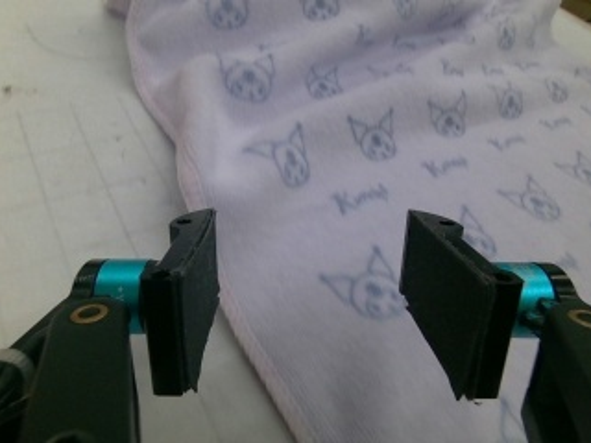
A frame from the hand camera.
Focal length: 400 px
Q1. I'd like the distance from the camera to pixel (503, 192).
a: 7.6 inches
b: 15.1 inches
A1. a

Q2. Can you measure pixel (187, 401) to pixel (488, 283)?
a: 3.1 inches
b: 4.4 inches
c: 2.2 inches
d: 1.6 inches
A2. a

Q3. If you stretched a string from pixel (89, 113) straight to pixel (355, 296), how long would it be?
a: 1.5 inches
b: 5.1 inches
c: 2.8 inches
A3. b

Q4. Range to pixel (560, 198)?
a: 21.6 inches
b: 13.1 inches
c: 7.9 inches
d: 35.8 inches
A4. c

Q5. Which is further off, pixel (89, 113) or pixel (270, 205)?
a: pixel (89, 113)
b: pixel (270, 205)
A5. a

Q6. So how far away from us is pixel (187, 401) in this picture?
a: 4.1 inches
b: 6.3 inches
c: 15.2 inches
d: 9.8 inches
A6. a

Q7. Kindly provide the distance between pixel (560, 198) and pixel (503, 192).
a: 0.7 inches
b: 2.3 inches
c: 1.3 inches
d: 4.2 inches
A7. c

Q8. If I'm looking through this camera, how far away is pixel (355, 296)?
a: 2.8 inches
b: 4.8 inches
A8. b

